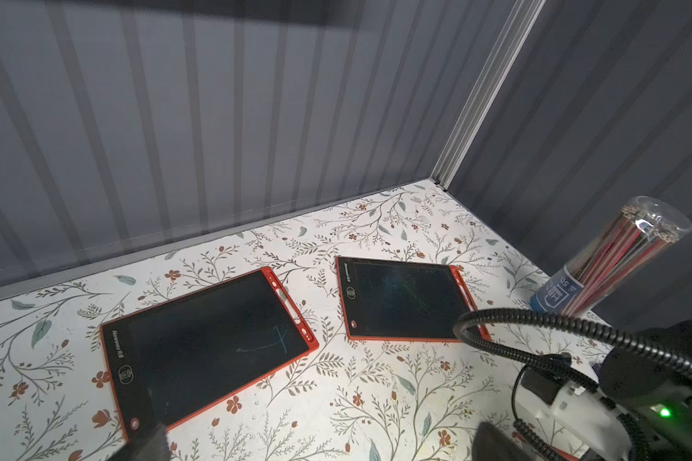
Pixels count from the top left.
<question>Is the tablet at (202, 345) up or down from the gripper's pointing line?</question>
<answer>down</answer>
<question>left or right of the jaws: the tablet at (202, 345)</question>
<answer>left</answer>
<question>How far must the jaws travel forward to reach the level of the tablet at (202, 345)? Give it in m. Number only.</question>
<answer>0.228</answer>
